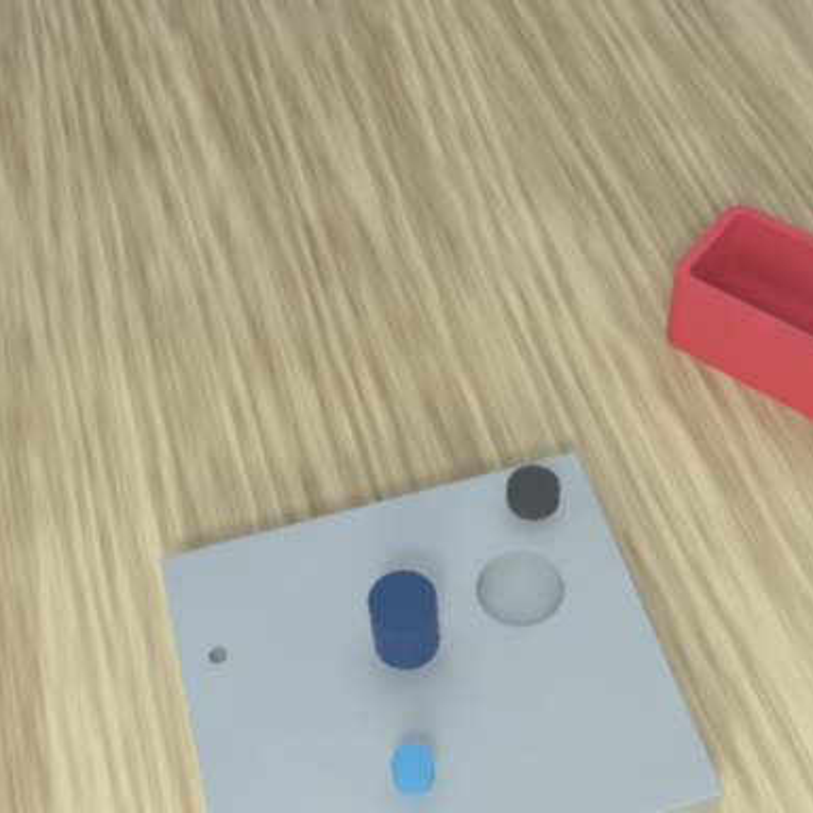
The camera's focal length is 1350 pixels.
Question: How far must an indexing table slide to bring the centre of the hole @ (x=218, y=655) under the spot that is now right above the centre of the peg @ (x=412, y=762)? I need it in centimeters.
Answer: 11.0

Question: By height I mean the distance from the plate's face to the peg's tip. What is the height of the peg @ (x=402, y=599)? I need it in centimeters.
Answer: 3.7

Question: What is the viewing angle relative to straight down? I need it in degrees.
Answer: 38

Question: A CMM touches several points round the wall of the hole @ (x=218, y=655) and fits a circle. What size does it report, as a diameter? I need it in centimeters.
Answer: 0.9

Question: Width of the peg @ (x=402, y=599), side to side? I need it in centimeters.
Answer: 3.1

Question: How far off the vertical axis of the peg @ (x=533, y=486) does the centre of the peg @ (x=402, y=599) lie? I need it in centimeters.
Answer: 10.0

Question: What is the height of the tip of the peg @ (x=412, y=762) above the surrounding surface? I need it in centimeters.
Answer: 1.4

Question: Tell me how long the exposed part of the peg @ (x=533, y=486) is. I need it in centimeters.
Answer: 1.0

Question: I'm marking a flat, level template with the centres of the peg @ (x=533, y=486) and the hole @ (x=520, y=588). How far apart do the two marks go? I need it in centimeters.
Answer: 5.2

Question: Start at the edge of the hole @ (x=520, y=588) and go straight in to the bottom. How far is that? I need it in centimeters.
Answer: 1.5

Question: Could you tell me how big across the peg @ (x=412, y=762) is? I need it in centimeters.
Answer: 1.8

